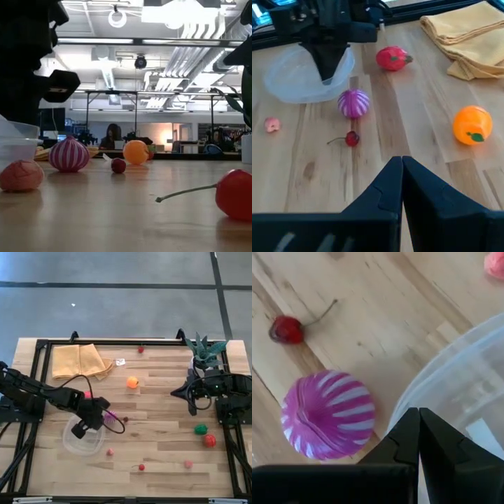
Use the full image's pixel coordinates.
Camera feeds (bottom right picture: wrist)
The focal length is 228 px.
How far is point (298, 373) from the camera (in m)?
0.17
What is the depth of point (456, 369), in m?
0.15
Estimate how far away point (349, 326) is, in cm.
16.7
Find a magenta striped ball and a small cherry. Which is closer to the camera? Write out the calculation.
Magenta striped ball: pixel (327, 415), depth: about 12.0 cm
Small cherry: pixel (286, 330), depth: about 15.8 cm
Comparison: 12.0 < 15.8
Answer: magenta striped ball
